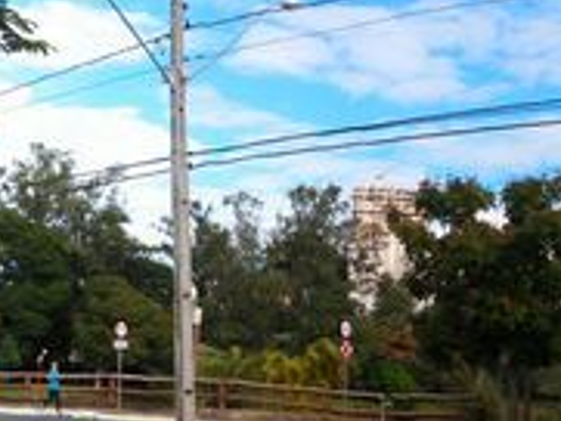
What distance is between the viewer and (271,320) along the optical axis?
13.5 m

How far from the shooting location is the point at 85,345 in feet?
41.2

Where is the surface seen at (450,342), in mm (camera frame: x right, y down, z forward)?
(1016, 798, 14042)

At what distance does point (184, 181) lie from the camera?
12.2 m

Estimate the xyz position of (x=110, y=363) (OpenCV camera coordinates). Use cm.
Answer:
(-81, 78, 1230)

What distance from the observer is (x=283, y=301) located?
1357 centimetres

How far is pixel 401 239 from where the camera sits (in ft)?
47.1

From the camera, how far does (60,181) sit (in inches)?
506

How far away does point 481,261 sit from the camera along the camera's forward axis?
14.3 meters

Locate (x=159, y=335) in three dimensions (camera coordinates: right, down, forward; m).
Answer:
(-0.60, 0.68, 12.93)

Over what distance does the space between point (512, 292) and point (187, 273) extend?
3.22m

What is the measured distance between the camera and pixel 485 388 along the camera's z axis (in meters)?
14.3

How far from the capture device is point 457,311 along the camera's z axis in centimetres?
1419
